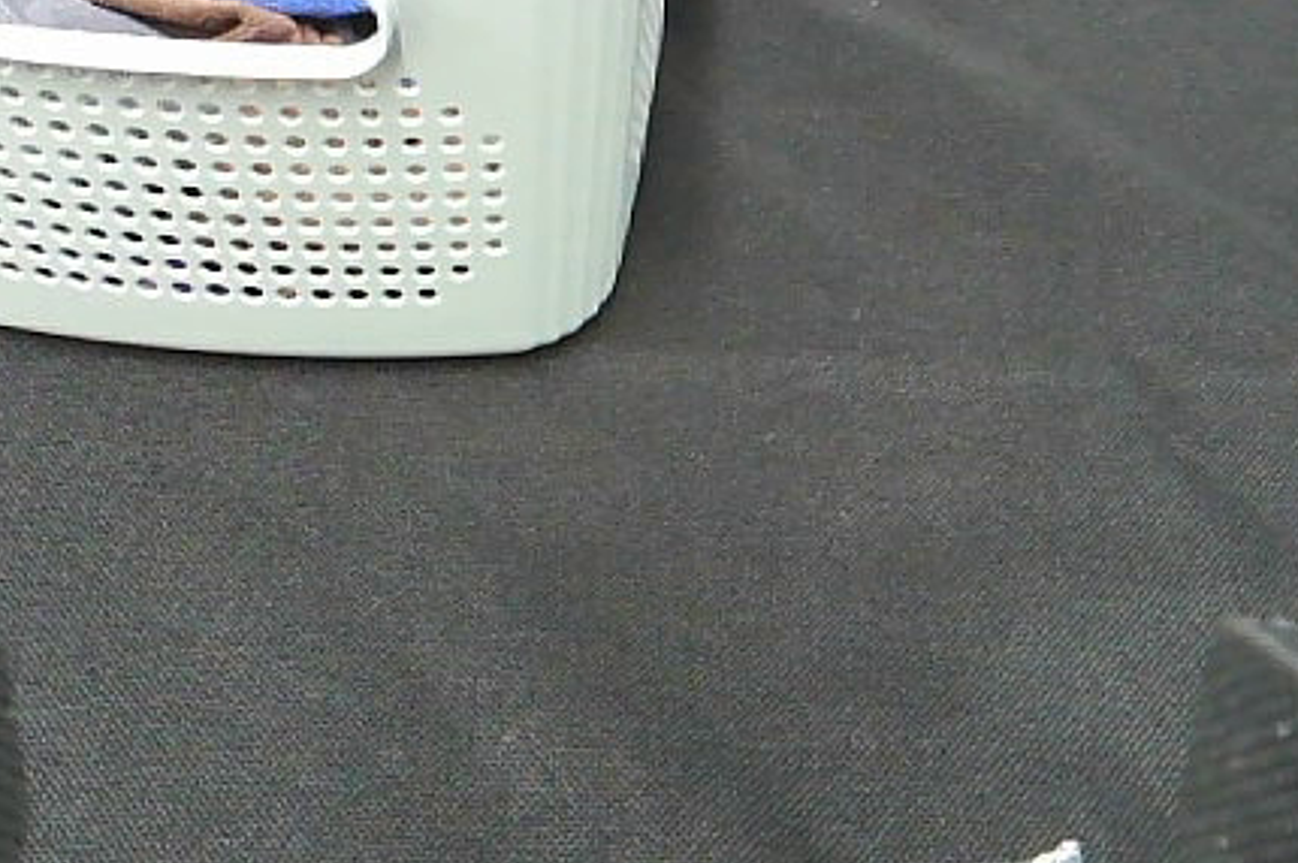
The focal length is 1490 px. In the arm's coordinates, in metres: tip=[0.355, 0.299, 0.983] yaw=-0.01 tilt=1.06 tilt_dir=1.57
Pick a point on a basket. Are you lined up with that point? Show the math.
Basket: at (255, 194)
Where the gripper would land if lowered straight down: below the image
Offset right in the image ≈ -0.091 m
Offset up in the image ≈ 0.233 m
Image right, in the arm's axes = (cos(yaw), sin(yaw)) = (cos(-0.01), sin(-0.01)) = (1.000, -0.010)
Image up, in the arm's axes = (-sin(yaw), cos(yaw)) = (0.010, 1.000)
Move = offset right × image right + offset up × image up = -0.091 × (1.000, -0.010) + 0.233 × (0.010, 1.000) = (-0.089, 0.234) m
New position = tip + move = (0.355, 0.299) + (-0.089, 0.234) = (0.266, 0.533) m
Length of the move = √((-0.089)² + 0.234²) = 0.250 m
Lined up (within 0.02 m)? 0.250 ≥ 0.02, so no
